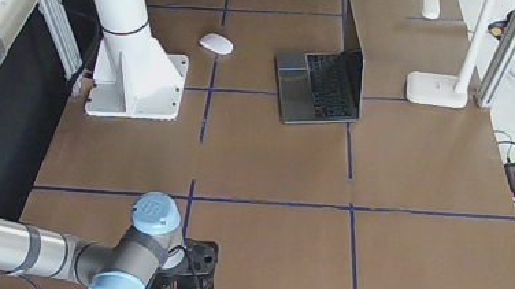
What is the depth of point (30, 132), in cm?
145.9
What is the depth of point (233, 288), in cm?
111.6
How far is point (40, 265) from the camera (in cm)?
78.3
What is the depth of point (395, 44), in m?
1.621
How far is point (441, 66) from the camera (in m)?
1.557
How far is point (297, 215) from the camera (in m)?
1.227
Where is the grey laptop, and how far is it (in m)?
(328, 85), 1.493 m
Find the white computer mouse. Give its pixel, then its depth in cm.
(219, 44), 157.0 cm
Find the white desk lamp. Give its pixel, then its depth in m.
(422, 89), 1.453 m
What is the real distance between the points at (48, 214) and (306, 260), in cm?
63.0
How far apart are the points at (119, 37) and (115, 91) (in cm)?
19.8
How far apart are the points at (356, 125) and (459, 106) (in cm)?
30.7
